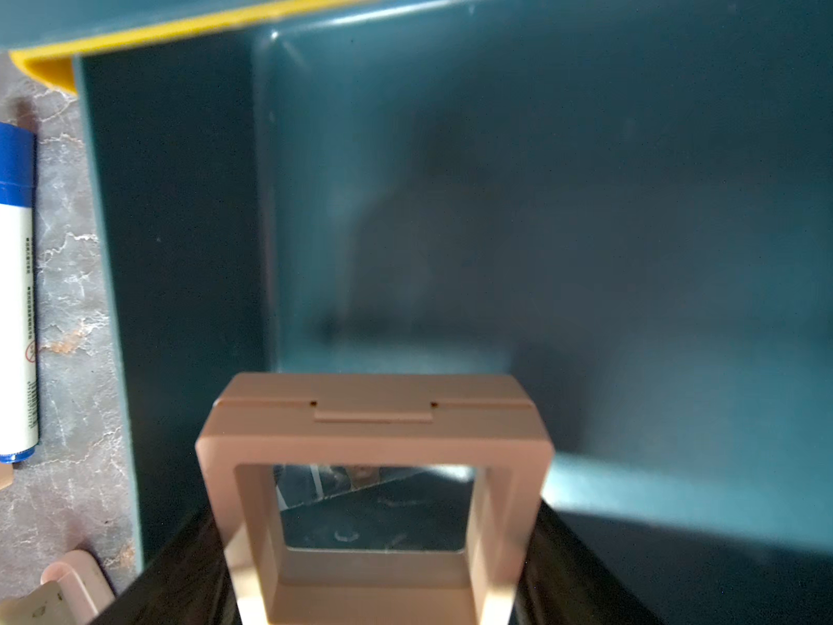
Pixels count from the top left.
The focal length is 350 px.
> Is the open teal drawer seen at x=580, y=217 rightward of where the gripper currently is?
yes
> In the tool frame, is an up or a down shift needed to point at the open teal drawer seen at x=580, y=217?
up
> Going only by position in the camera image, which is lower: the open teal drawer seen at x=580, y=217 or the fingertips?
the fingertips
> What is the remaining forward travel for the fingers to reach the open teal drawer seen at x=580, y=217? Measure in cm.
3.7 centimeters
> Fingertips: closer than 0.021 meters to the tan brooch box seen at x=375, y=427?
no
